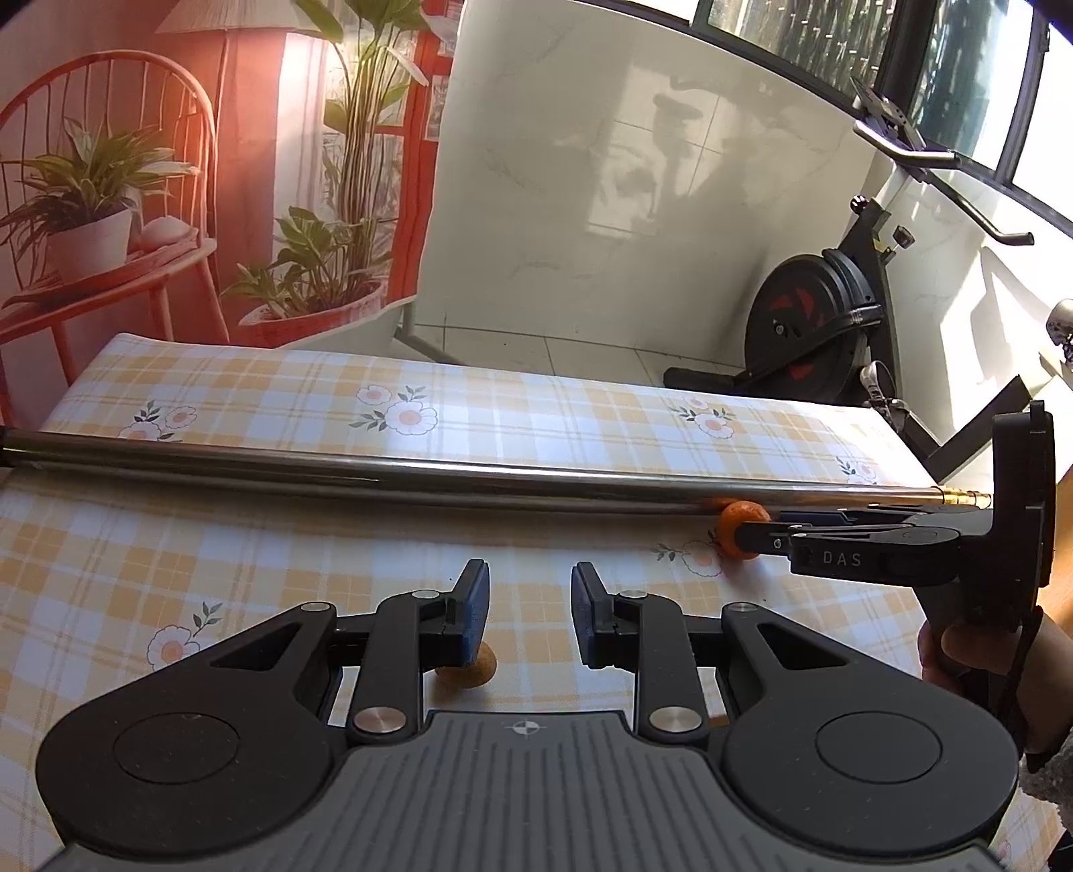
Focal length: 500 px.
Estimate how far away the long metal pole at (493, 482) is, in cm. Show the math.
True size ≈ 2.6 cm
Edge pixels: (492, 507), (494, 464)
Apparent size = √((494 − 492)² + (507 − 464)²) = 43 px
Distance from the camera = focal length × true size / apparent size = 500 × 2.6 / 43 = 30.2 cm
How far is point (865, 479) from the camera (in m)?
0.432
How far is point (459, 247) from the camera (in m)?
1.258
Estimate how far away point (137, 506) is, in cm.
24.7
